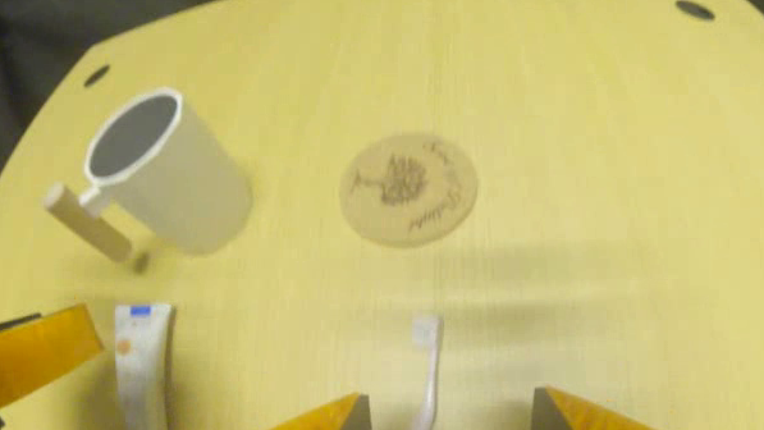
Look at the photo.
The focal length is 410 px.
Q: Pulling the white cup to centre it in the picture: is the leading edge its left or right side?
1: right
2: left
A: 1: right
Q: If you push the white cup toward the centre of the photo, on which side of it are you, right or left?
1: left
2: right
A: 1: left
